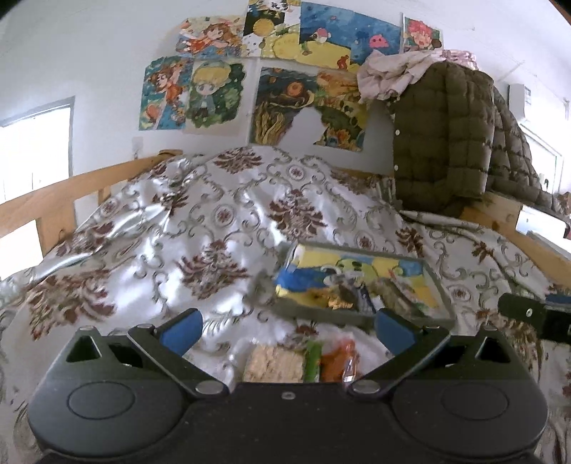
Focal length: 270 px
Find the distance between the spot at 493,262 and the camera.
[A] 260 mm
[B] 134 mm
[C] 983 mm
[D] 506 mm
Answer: D
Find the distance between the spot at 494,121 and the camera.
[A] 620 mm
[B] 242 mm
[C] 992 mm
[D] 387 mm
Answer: A
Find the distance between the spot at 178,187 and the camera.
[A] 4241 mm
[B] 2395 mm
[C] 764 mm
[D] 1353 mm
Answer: C
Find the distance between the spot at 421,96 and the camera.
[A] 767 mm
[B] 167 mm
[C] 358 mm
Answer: A
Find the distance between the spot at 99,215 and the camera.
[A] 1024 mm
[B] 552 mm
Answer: B
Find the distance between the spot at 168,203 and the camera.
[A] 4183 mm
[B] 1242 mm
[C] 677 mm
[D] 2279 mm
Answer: C
